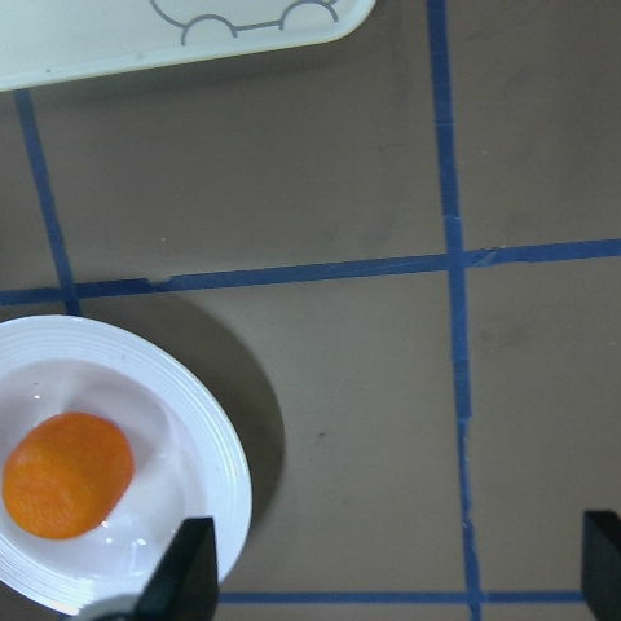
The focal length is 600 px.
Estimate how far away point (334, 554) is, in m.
0.411
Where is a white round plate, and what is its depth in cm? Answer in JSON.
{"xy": [30, 369], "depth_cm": 37.0}
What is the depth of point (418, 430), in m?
0.376
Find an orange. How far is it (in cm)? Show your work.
Location: (67, 472)
Opposite edges: (21, 443), (113, 507)
Size in pixels = √((113 - 21)² + (507 - 443)²) = 112 px
True size ≈ 6.6 cm
Depth = focal length × true size / size in pixels = 600 × 6.6 / 112 = 35.4 cm
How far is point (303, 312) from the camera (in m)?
0.363
